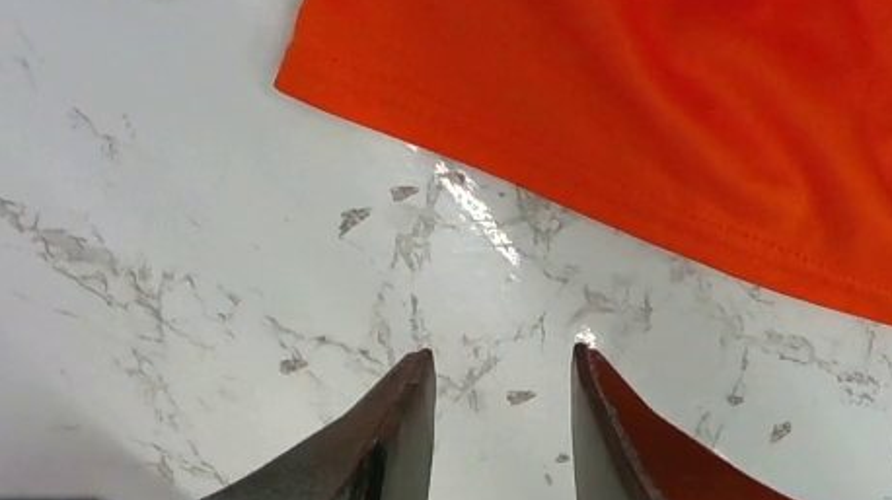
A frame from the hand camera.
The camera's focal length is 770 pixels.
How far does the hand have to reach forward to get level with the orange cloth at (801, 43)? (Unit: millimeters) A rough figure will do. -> 122 mm.
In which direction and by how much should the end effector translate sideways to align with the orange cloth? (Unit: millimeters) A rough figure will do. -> Right by 92 mm.
